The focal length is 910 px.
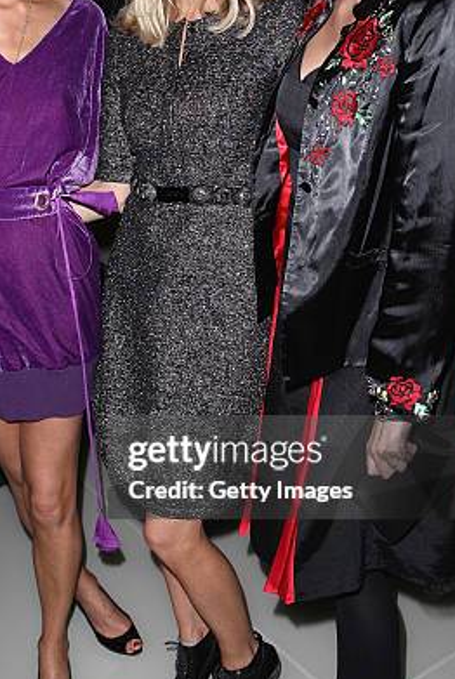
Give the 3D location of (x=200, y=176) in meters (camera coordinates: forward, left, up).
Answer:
(1.68, 0.05, 0.30)

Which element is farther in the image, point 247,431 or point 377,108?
point 247,431

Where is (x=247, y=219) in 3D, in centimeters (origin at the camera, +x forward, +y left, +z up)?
(170, -4, 22)

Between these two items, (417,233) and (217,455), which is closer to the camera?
(417,233)

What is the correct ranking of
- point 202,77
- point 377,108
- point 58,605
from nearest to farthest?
point 377,108, point 202,77, point 58,605

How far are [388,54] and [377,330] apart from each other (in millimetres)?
437

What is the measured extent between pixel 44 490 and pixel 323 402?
667 mm

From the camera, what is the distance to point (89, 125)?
1.80m

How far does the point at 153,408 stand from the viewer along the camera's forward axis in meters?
1.79

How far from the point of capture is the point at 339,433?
164 centimetres

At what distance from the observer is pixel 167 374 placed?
1757 millimetres

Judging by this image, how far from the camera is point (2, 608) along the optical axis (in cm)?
252

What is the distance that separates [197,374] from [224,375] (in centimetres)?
5

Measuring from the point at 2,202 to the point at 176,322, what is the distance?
0.41 metres

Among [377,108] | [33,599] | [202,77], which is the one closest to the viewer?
[377,108]

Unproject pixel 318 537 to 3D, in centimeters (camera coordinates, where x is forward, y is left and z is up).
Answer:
(168, -16, -36)

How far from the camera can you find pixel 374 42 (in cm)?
140

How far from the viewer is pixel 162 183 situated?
1717 mm

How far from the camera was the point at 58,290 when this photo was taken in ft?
5.93

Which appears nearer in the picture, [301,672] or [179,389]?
[179,389]

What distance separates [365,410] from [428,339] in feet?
0.66

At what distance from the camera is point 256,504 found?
1.85 m

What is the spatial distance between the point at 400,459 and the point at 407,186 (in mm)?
458
